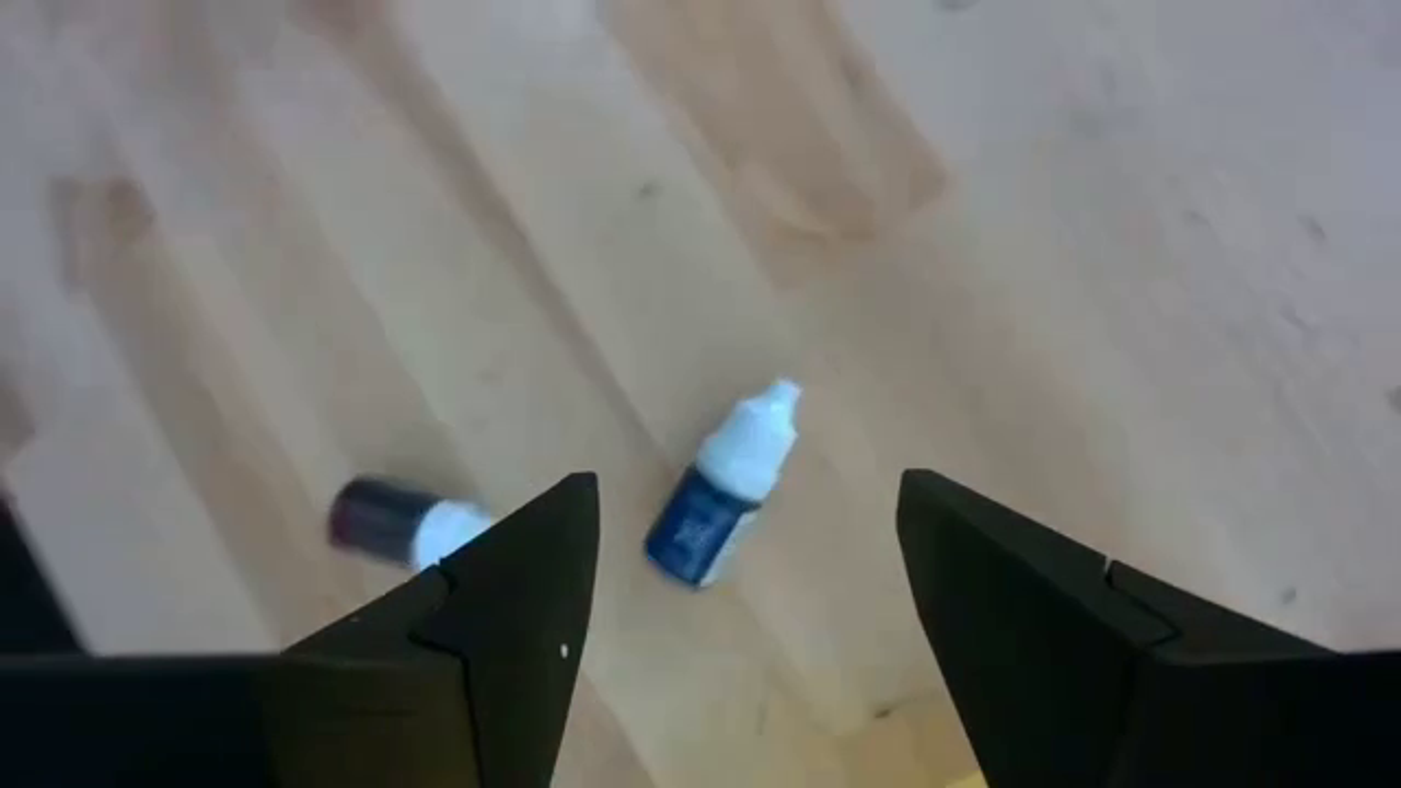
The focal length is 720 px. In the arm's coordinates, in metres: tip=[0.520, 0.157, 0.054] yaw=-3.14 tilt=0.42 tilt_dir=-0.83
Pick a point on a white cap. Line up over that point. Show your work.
White cap: pixel (751, 441)
Where the gripper would land: (811, 460)
Gap right in the picture ≈ -0.011 m
Gap up in the picture ≈ 0.006 m
Picture right, in the arm's axes = (cos(yaw), sin(yaw)) = (cos(-3.14), sin(-3.14)) = (-1.000, -0.002)
Picture up, in the arm's axes = (-sin(yaw), cos(yaw)) = (0.002, -1.000)
Move = gap right × picture right + gap up × picture up = -0.011 × (-1.000, -0.002) + 0.006 × (0.002, -1.000) = (0.011, -0.006) m
Target = tip + move = (0.520, 0.157) + (0.011, -0.006) = (0.531, 0.151) m
Length of the move = √(0.011² + (-0.006)²) = 0.013 m
Lined up to begin with (within 0.02 m)? 0.013 < 0.02, so yes
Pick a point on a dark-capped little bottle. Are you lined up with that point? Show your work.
Dark-capped little bottle: pixel (403, 522)
Where the gripper would land: (811, 460)
Gap right in the picture ≈ -0.094 m
Gap up in the picture ≈ -0.016 m
Picture right, in the arm's axes = (cos(yaw), sin(yaw)) = (cos(-3.14), sin(-3.14)) = (-1.000, -0.002)
Picture up, in the arm's axes = (-sin(yaw), cos(yaw)) = (0.002, -1.000)
Move = gap right × picture right + gap up × picture up = -0.094 × (-1.000, -0.002) + (-0.016) × (0.002, -1.000) = (0.094, 0.016) m
Target = tip + move = (0.520, 0.157) + (0.094, 0.016) = (0.614, 0.173) m
Length of the move = √(0.094² + 0.016²) = 0.095 m
Lined up (within 0.02 m)? 0.095 ≥ 0.02, so no
